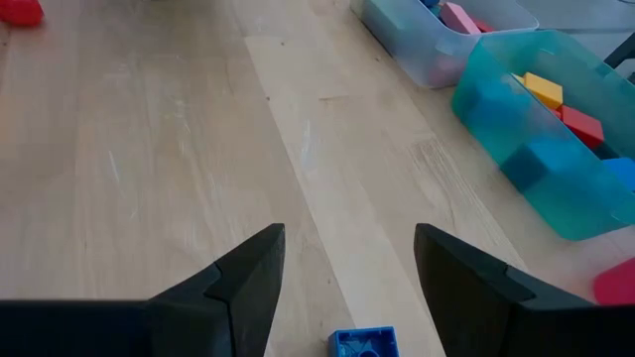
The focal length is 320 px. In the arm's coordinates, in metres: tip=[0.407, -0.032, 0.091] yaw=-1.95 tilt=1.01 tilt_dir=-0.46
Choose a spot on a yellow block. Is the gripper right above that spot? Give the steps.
Yellow block: at (546, 89)
Going straight down, the gripper lands at: (315, 312)
Gap right in the picture ≈ 0.222 m
Gap up in the picture ≈ 0.209 m
Picture right, in the arm's axes = (cos(yaw), sin(yaw)) = (cos(-1.95), sin(-1.95)) = (-0.370, -0.929)
Picture up, in the arm's axes = (-sin(yaw), cos(yaw)) = (0.929, -0.370)
Move = gap right · picture right + gap up · picture up = 0.222 · (-0.370, -0.929) + 0.209 · (0.929, -0.370) = (0.112, -0.284) m
Target = tip + move = (0.407, -0.032) + (0.112, -0.284) = (0.519, -0.316) m
Length of the move = √(0.112² + (-0.284)²) = 0.305 m
Lined up (within 0.02 m)? 0.305 ≥ 0.02, so no
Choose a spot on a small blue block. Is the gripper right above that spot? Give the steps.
Small blue block: at (364, 342)
Going straight down, the gripper lands at: (315, 312)
Gap right in the picture ≈ 0.024 m
Gap up in the picture ≈ -0.019 m
Picture right, in the arm's axes = (cos(yaw), sin(yaw)) = (cos(-1.95), sin(-1.95)) = (-0.370, -0.929)
Picture up, in the arm's axes = (-sin(yaw), cos(yaw)) = (0.929, -0.370)
Move = gap right · picture right + gap up · picture up = 0.024 · (-0.370, -0.929) + (-0.019) · (0.929, -0.370) = (-0.027, -0.015) m
Target = tip + move = (0.407, -0.032) + (-0.027, -0.015) = (0.380, -0.047) m
Length of the move = √((-0.027)² + (-0.015)²) = 0.031 m
Lined up (within 0.02 m)? 0.031 ≥ 0.02, so no
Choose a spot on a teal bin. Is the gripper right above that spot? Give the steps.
Teal bin: at (573, 191)
Going straight down, the gripper lands at: (315, 312)
Gap right in the picture ≈ 0.186 m
Gap up in the picture ≈ 0.083 m
Picture right, in the arm's axes = (cos(yaw), sin(yaw)) = (cos(-1.95), sin(-1.95)) = (-0.370, -0.929)
Picture up, in the arm's axes = (-sin(yaw), cos(yaw)) = (0.929, -0.370)
Move = gap right · picture right + gap up · picture up = 0.186 · (-0.370, -0.929) + 0.083 · (0.929, -0.370) = (0.008, -0.204) m
Target = tip + move = (0.407, -0.032) + (0.008, -0.204) = (0.415, -0.236) m
Length of the move = √(0.008² + (-0.204)²) = 0.204 m
Lined up (within 0.02 m)? 0.204 ≥ 0.02, so no
